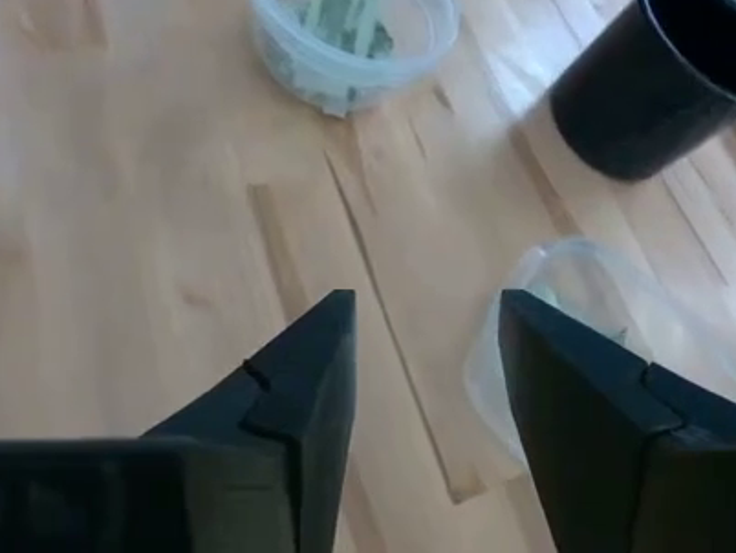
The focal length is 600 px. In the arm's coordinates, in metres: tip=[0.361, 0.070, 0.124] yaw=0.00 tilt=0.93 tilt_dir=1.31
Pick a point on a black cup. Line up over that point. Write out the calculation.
Black cup: pixel (663, 72)
Where the gripper would land: (292, 448)
Error right in the picture ≈ 0.164 m
Error up in the picture ≈ 0.179 m
Picture right, in the arm's axes = (cos(yaw), sin(yaw)) = (cos(0.00), sin(0.00)) = (1.000, 0.000)
Picture up, in the arm's axes = (-sin(yaw), cos(yaw)) = (0.000, 1.000)
Move = error right × picture right + error up × picture up = 0.164 × (1.000, 0.000) + 0.179 × (0.000, 1.000) = (0.164, 0.179) m
Target = tip + move = (0.361, 0.070) + (0.164, 0.179) = (0.525, 0.249) m
Distance to move = √(0.164² + 0.179²) = 0.243 m
Already lined up (within 0.02 m)? 0.243 ≥ 0.02, so no
